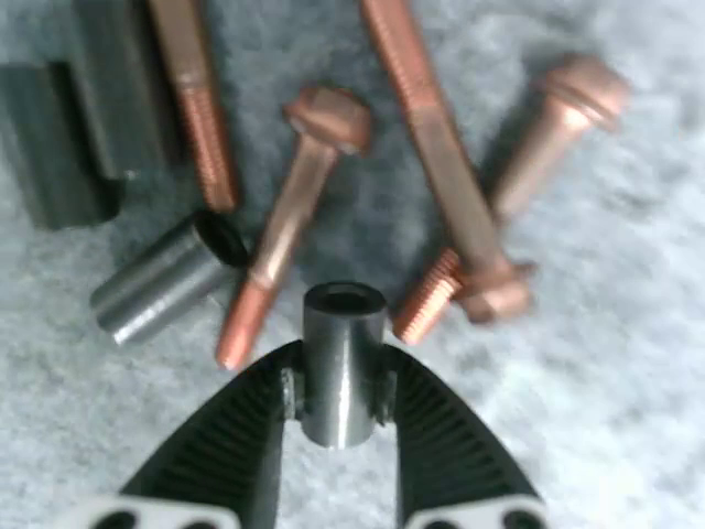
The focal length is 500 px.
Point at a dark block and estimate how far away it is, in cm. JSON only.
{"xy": [61, 144], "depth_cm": 10.2}
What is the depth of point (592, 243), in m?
0.12
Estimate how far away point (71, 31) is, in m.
0.09
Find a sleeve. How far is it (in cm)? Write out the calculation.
Location: (344, 353)
Edges: (342, 448), (345, 283)
Size in the image = sqrt((345 - 342)^2 + (448 - 283)^2) = 165 px
Actual size ≈ 3.8 cm
Depth = focal length * actual size / size in the image = 500 * 3.8 / 165 = 11.5 cm
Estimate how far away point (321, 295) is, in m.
0.11
